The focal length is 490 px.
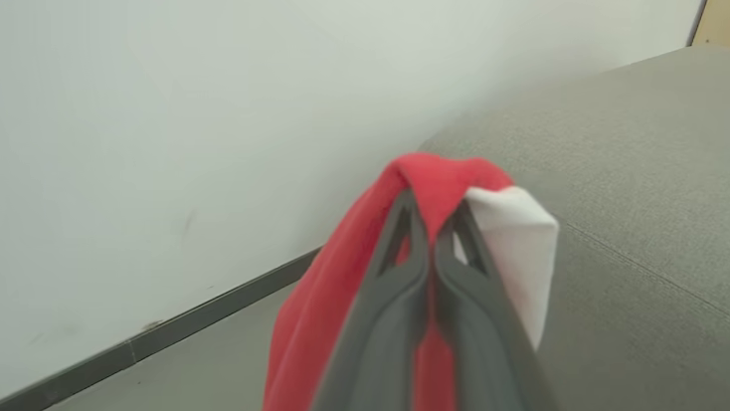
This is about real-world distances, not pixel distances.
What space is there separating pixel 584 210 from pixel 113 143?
51.5 cm

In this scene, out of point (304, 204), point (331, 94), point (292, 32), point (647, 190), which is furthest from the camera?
point (304, 204)

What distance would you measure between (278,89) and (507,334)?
638 mm

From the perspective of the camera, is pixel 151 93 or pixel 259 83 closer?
pixel 151 93

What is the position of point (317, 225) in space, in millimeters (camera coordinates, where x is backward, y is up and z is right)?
(-851, -31, -75)

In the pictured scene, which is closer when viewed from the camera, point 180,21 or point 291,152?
point 180,21

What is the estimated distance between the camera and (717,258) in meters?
0.398

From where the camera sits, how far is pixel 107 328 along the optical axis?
2.292 ft

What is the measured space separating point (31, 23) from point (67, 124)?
108 mm

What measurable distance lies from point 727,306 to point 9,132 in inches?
26.72

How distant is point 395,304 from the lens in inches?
3.08

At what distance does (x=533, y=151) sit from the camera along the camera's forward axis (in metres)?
0.542

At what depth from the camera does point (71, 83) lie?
1.717 ft

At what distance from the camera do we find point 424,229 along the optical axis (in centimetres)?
9.4

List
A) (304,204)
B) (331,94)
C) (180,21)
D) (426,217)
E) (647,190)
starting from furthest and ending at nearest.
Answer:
(304,204) → (331,94) → (180,21) → (647,190) → (426,217)

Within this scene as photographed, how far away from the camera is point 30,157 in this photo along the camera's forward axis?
538mm

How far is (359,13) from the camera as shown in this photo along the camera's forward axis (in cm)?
67.9

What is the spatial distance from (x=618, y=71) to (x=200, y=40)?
667 millimetres

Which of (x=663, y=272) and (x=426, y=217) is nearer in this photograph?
(x=426, y=217)

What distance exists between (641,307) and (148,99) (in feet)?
1.826

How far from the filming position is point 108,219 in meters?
0.623

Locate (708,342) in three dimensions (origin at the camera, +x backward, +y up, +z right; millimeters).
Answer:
(-382, -117, 283)

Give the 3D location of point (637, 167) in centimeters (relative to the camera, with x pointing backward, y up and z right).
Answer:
(-49.6, 3.8, 29.6)
